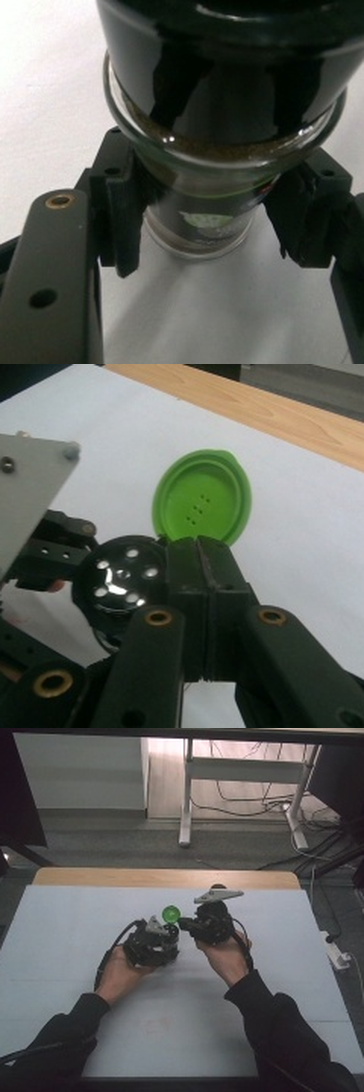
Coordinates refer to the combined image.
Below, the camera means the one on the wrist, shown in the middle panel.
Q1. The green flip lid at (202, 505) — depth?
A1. 12.4 cm

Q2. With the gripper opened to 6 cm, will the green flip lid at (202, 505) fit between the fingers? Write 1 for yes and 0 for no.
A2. 1

